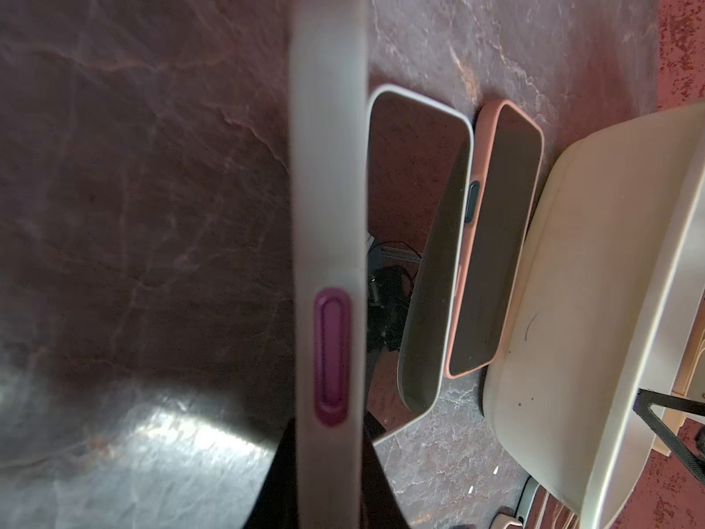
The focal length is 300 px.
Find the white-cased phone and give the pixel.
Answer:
(328,183)

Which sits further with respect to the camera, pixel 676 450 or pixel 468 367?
pixel 676 450

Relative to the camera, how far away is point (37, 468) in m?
0.07

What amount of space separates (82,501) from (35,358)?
0.04 metres

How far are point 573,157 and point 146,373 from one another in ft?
0.92

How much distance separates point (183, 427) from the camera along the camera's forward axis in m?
0.10

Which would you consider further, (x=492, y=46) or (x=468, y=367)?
(x=468, y=367)

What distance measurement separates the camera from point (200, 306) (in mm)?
91

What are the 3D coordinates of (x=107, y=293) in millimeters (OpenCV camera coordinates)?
(-67, 7, 75)

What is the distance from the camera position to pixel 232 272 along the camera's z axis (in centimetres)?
9.6

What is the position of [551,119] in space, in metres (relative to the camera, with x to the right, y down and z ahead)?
(0.143, -0.099, 0.228)

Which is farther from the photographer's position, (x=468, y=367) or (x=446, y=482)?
(x=446, y=482)

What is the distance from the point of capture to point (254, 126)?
92 mm

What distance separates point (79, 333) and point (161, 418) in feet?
0.12

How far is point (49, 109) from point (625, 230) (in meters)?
0.25

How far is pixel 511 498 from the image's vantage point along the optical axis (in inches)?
14.05

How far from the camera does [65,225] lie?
66 mm

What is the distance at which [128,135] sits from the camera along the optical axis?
0.07 m
